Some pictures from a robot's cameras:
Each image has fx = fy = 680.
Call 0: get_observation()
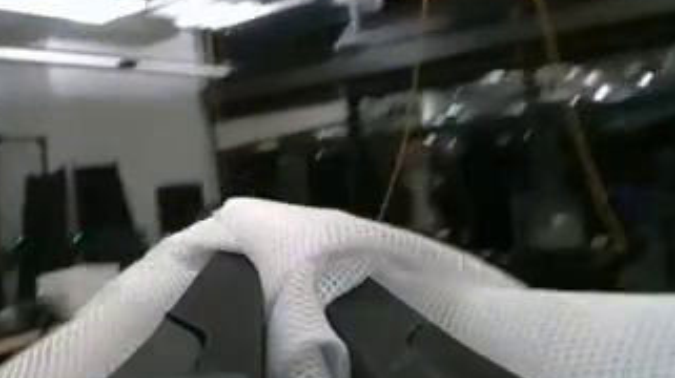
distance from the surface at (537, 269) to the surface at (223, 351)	4701 millimeters.
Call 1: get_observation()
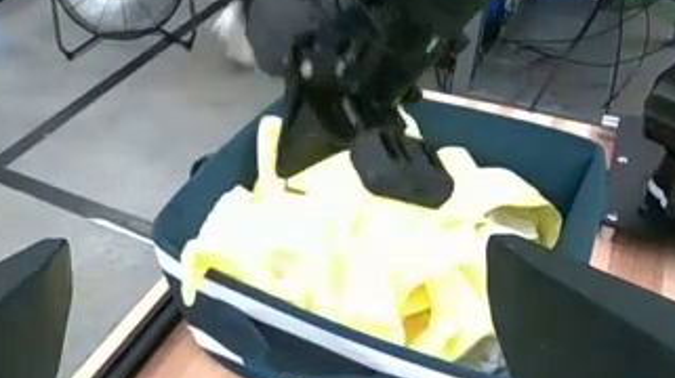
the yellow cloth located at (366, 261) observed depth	496 millimeters.
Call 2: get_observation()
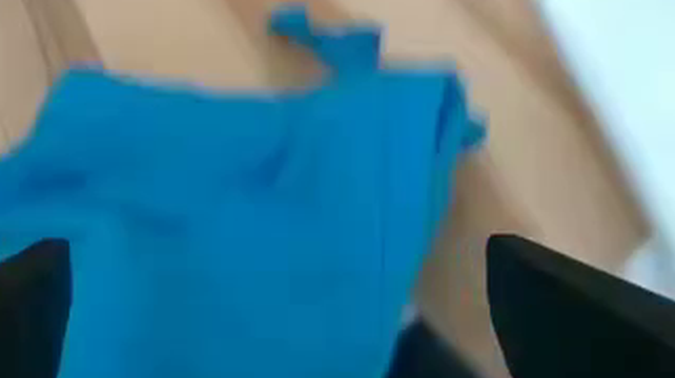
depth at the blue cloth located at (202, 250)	191 millimeters.
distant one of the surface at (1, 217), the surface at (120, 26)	The surface at (120, 26).
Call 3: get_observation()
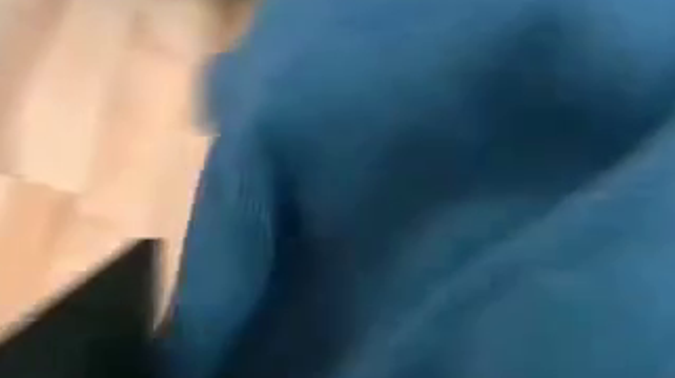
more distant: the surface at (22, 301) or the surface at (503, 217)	The surface at (22, 301).
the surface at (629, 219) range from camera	74 millimeters.
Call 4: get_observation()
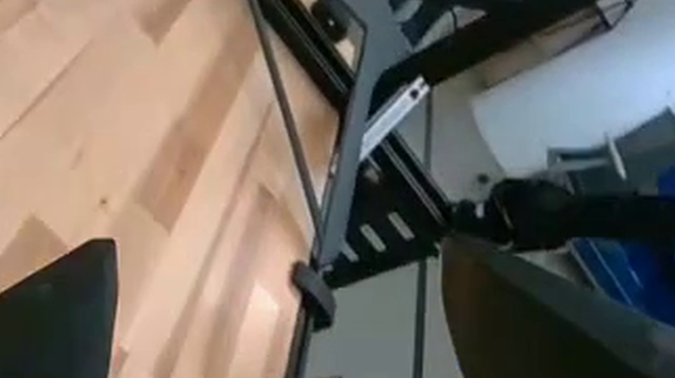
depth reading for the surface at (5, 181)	374 millimeters.
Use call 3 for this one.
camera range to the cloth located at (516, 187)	82 millimeters.
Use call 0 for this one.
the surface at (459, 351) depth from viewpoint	72 millimeters.
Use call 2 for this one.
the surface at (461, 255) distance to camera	205 millimeters.
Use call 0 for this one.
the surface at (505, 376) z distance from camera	65 millimeters.
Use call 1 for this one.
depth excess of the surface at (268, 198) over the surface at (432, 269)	87 millimeters.
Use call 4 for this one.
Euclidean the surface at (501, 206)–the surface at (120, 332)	612 millimeters.
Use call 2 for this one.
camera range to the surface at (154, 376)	172 millimeters.
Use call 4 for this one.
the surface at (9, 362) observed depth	63 millimeters.
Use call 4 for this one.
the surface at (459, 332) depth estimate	105 millimeters.
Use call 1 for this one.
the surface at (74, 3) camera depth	2779 millimeters.
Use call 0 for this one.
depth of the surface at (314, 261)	87 millimeters.
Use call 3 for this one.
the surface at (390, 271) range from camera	86 millimeters.
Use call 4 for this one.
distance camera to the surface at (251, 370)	508 millimeters.
